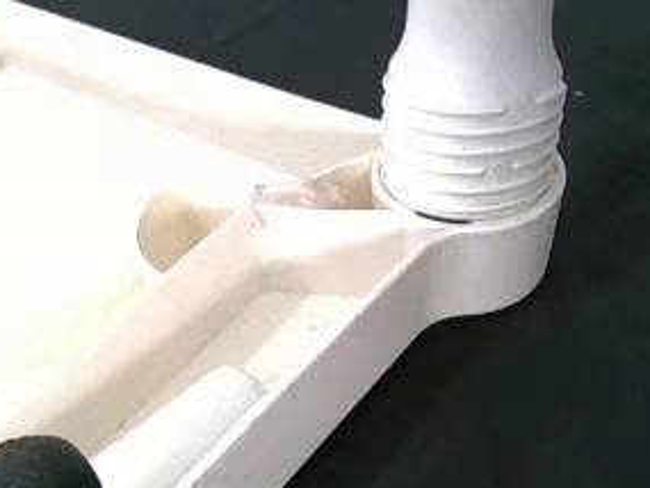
Prompt: How far is the surface at 327,407 from where the picture was taken? Give it in mm.
Response: 261

Prompt: Depth estimate for the surface at 204,477, please. Give it in mm.
Response: 222

Prompt: Out of the surface at 407,233 and the surface at 71,454, which one is the farther away?
Response: surface at 407,233

Prompt: What is the distance between the camera and the surface at 347,368? Give it in mm.
Response: 264

